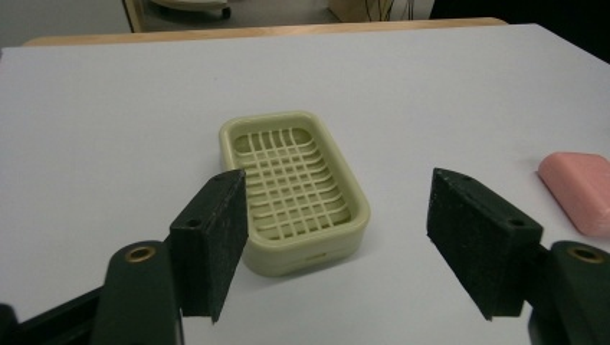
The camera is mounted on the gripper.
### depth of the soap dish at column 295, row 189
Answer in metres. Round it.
The depth is 0.24 m.

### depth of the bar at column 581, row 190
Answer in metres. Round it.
The depth is 0.25 m.

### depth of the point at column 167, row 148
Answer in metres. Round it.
The depth is 0.27 m.

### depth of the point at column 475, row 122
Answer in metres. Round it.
The depth is 0.34 m.

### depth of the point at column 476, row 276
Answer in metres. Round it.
The depth is 0.08 m.

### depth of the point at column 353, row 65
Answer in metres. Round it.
The depth is 0.39 m.

